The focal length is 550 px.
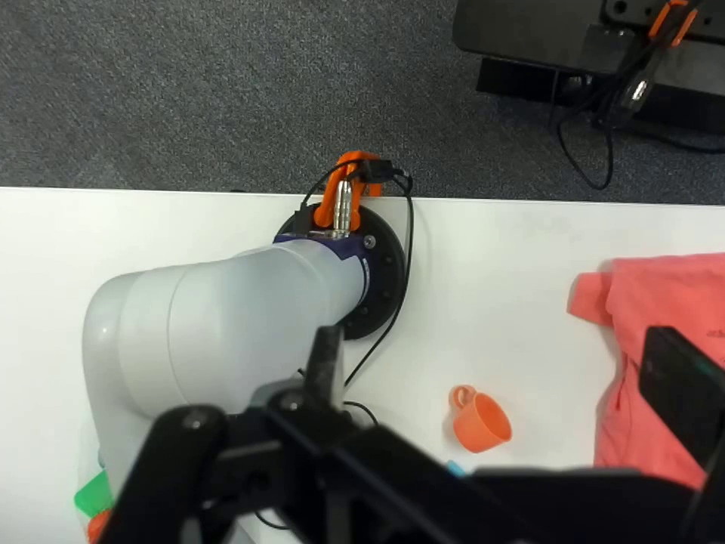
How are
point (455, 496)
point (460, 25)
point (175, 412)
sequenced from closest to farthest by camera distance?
point (455, 496)
point (175, 412)
point (460, 25)

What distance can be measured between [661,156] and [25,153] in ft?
5.648

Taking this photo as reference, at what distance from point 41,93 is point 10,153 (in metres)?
0.210

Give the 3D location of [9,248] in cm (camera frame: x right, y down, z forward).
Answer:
(-46.8, -3.1, 75.4)

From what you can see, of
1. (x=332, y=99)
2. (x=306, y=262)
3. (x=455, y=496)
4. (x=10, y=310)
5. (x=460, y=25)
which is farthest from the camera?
(x=332, y=99)

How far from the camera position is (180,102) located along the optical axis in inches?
59.20

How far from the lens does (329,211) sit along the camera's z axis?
606mm

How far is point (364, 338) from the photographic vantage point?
0.648m

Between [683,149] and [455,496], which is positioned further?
[683,149]

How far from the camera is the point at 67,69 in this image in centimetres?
157.9

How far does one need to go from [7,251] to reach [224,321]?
601mm

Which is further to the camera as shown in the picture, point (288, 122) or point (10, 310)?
point (288, 122)

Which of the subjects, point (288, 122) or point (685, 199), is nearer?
point (685, 199)

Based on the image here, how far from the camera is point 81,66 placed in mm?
1566

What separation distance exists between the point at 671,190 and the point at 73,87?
1587 mm

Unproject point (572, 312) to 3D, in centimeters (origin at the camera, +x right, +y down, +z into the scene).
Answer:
(22.5, 4.3, 58.3)

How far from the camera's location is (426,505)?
0.080 meters

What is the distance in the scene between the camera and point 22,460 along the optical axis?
806 mm

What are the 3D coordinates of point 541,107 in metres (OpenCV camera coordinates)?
(0.417, -0.383, 1.276)

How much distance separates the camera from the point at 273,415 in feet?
0.366

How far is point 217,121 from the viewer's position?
148.4cm

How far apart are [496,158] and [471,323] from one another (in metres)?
0.801

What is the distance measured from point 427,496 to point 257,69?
58.42 inches
